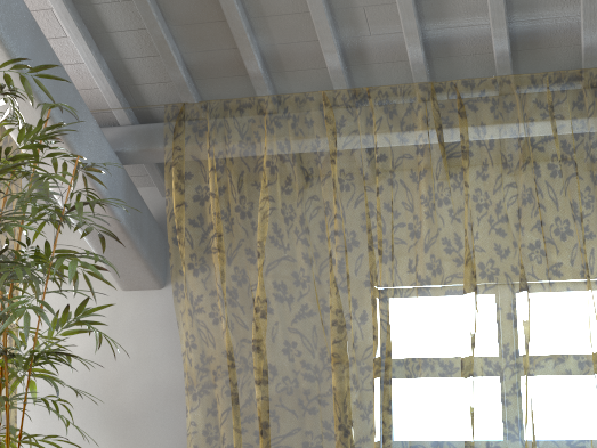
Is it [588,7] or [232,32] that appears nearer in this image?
[588,7]

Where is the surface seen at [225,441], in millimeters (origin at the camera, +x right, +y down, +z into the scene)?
(-784, 2339, 11096)

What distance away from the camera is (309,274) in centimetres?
1159

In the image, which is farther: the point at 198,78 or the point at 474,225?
the point at 474,225

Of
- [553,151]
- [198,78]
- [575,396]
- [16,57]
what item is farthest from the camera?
[553,151]

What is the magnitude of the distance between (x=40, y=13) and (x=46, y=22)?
0.22ft

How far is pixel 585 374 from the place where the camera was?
32.6 feet

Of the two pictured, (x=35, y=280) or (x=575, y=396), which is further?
(x=575, y=396)

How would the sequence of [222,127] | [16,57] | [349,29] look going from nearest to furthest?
[16,57] → [349,29] → [222,127]

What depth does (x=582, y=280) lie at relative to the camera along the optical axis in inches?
409

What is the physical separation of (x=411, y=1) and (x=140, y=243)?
2.19 metres

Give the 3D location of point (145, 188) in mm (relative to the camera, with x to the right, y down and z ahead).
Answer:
(-960, -224, 6373)

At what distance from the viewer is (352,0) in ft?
16.0

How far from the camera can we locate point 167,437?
20.1ft

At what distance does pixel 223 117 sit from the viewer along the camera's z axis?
475 inches

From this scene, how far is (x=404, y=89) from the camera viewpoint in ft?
37.4

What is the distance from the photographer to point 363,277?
1144 cm

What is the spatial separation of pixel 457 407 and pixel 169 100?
20.2ft

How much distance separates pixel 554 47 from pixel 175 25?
192 centimetres

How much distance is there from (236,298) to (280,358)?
992 mm

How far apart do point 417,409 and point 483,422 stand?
1046 mm

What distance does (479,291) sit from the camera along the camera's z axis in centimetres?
1091

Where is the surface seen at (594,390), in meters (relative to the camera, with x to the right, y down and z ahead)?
(2.93, 1.64, 10.10)
